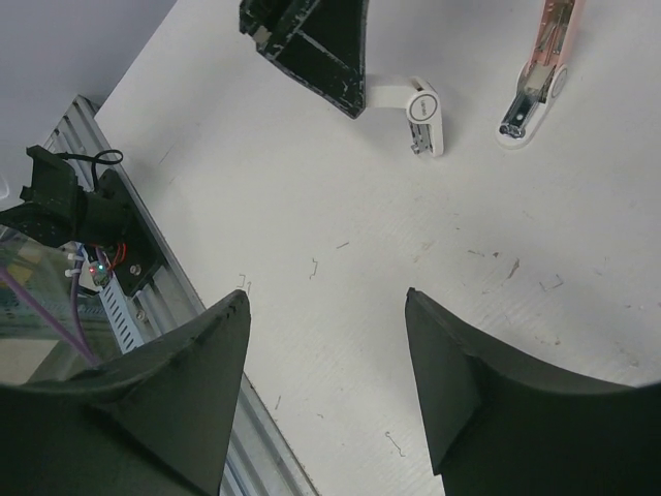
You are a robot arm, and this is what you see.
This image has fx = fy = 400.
1. i need the depth for pixel (300,191)
No need to be exact. Answer in a sentence.
It's about 399mm away.
2. Is the distance from the camera to pixel (93,214) greater than the distance to pixel (435,217)?
Yes.
3. Depth estimate for pixel (534,193), please. No need to be exact. Tell me briefly.
Estimated at 294mm.
4. Pixel (374,441) vs pixel (153,346): is the first one farther from the camera?
Yes.
5. If I'm looking through this camera, how far away is pixel (505,72)? No need to be exact. Tell me briefly.
Estimated at 325mm.
